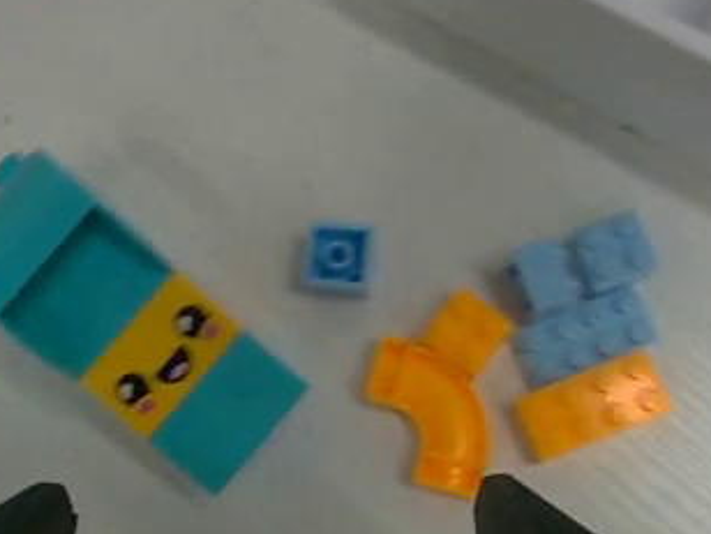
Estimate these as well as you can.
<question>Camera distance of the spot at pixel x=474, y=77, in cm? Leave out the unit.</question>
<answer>24.2</answer>
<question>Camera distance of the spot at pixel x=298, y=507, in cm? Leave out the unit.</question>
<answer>21.5</answer>
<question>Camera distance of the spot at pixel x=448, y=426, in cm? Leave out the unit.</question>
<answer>21.2</answer>
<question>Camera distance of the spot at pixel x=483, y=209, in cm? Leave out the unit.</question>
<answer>23.2</answer>
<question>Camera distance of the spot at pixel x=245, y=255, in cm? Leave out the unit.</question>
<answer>23.3</answer>
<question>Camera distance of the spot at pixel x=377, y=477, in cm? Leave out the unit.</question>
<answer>21.6</answer>
